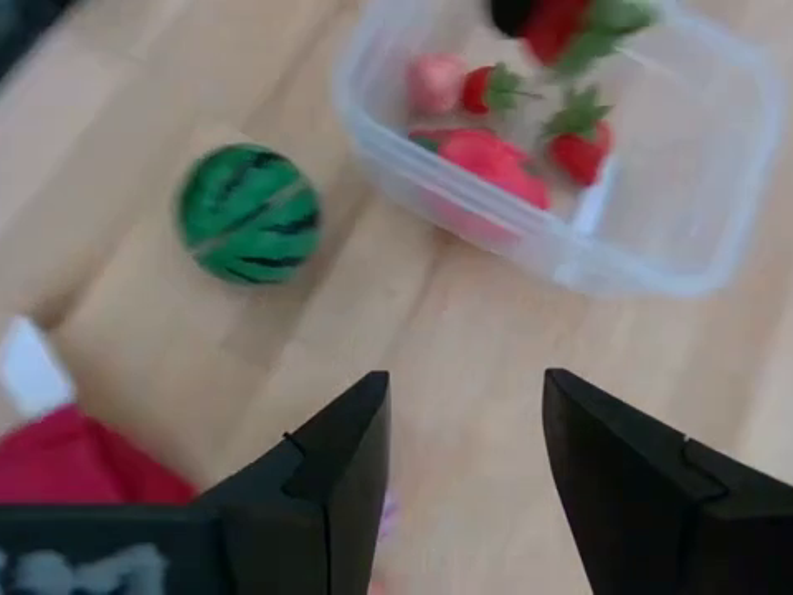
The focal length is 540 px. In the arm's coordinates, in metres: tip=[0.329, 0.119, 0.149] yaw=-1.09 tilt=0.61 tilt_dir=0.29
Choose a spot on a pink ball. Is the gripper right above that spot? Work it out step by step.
Pink ball: pixel (435, 68)
Going straight down, the gripper lands at: (392, 414)
Gap right in the image ≈ 0.016 m
Gap up in the image ≈ 0.167 m
Image right, in the arm's axes = (cos(yaw), sin(yaw)) = (cos(-1.09), sin(-1.09)) = (0.462, -0.887)
Image up, in the arm's axes = (-sin(yaw), cos(yaw)) = (0.887, 0.462)
Move = gap right * image right + gap up * image up = 0.016 * (0.462, -0.887) + 0.167 * (0.887, 0.462) = (0.156, 0.063) m
Target = tip + move = (0.329, 0.119) + (0.156, 0.063) = (0.485, 0.182) m
Distance to move = sqrt(0.156^2 + 0.063^2) = 0.168 m
Lined up (within 0.02 m)? 0.168 >= 0.02, so no
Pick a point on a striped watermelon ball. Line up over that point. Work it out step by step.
Striped watermelon ball: pixel (248, 215)
Going straight down, the gripper lands at: (392, 414)
Gap right in the image ≈ -0.063 m
Gap up in the image ≈ 0.074 m
Image right, in the arm's axes = (cos(yaw), sin(yaw)) = (cos(-1.09), sin(-1.09)) = (0.462, -0.887)
Image up, in the arm's axes = (-sin(yaw), cos(yaw)) = (0.887, 0.462)
Move = gap right * image right + gap up * image up = -0.063 * (0.462, -0.887) + 0.074 * (0.887, 0.462) = (0.037, 0.090) m
Target = tip + move = (0.329, 0.119) + (0.037, 0.090) = (0.366, 0.209) m
Distance to move = sqrt(0.037^2 + 0.090^2) = 0.097 m
Lined up to begin with (within 0.02 m)? 0.097 >= 0.02, so no
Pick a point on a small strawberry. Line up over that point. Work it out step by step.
Small strawberry: pixel (579, 133)
Going straight down, the gripper lands at: (392, 414)
Gap right in the image ≈ 0.089 m
Gap up in the image ≈ 0.138 m
Image right, in the arm's axes = (cos(yaw), sin(yaw)) = (cos(-1.09), sin(-1.09)) = (0.462, -0.887)
Image up, in the arm's axes = (-sin(yaw), cos(yaw)) = (0.887, 0.462)
Move = gap right * image right + gap up * image up = 0.089 * (0.462, -0.887) + 0.138 * (0.887, 0.462) = (0.164, -0.015) m
Target = tip + move = (0.329, 0.119) + (0.164, -0.015) = (0.493, 0.104) m
Distance to move = sqrt(0.164^2 + (-0.015)^2) = 0.165 m
Lined up to begin with (within 0.02 m)? 0.165 >= 0.02, so no
